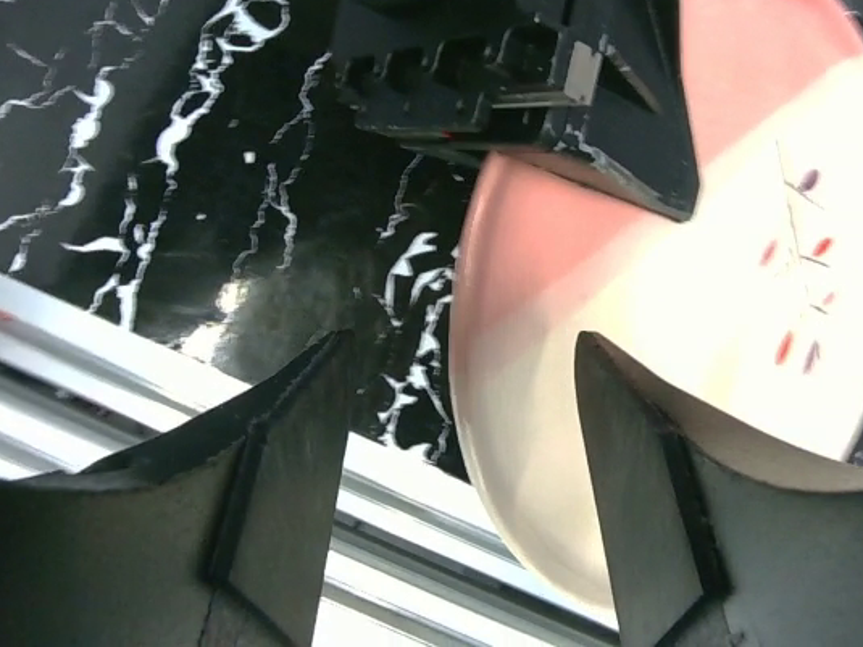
Please say if the plate near (x=760, y=304) is on the left or right of the tool.
=> right
Robot, how far forward along the tool axis is the plate near (x=760, y=304) from your fingertips, in millimeters? A rough figure will do. Write numbers in words.
=> fifty-one millimetres
